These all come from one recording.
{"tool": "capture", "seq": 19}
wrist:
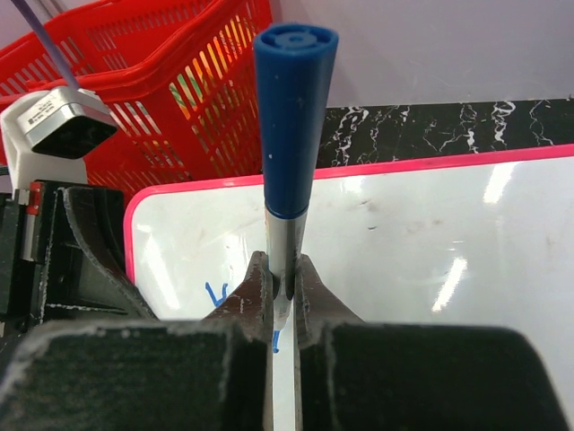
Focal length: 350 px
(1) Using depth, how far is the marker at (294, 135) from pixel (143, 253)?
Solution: 20.4 cm
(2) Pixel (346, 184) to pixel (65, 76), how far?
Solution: 23.4 cm
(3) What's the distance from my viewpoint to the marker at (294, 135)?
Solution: 5.9 cm
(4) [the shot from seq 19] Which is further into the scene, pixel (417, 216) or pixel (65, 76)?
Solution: pixel (65, 76)
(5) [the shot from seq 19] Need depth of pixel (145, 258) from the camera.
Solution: 23.3 cm
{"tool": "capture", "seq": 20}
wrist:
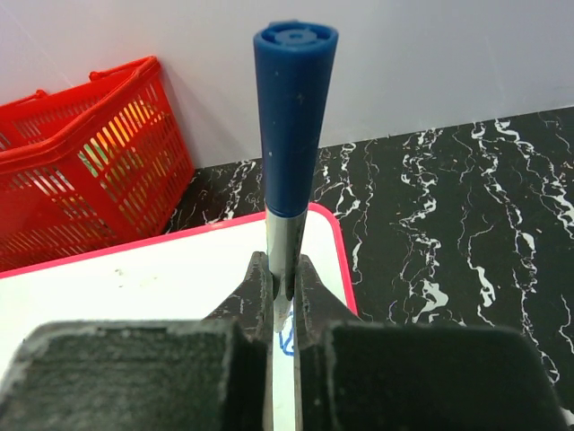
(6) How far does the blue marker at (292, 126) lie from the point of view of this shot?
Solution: 6.1 cm
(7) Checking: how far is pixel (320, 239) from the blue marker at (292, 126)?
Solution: 20.1 cm
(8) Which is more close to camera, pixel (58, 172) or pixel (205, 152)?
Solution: pixel (58, 172)
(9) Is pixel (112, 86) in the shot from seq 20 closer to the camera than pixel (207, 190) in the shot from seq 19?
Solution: no
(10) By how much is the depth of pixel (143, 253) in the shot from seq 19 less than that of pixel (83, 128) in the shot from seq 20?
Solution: 22.2 cm
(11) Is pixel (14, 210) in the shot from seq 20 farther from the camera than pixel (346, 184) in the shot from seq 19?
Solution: yes
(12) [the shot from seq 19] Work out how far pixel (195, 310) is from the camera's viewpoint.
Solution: 22.1 cm
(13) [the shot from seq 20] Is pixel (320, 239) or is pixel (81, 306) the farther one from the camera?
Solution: pixel (81, 306)
